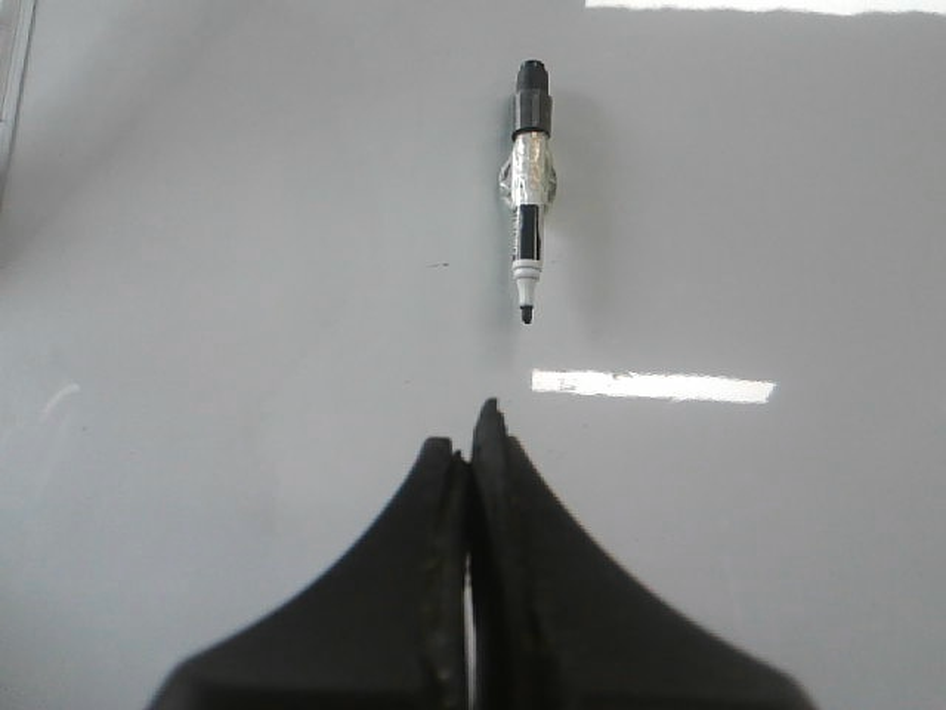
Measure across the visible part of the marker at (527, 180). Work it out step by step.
Actual size ≈ 13.5 cm
Edge pixels: (527, 61), (527, 323)
Size in pixels = 323 - 61 = 262 px
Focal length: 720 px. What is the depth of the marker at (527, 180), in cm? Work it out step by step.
Depth = focal length * actual size / size in pixels = 720 * 13.5 / 262 = 37.1 cm
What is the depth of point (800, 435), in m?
0.361
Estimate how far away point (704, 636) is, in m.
0.066
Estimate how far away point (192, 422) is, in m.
0.362
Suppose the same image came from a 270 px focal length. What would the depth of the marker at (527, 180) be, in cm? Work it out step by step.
Depth = focal length * actual size / size in pixels = 270 * 13.5 / 262 = 13.9 cm
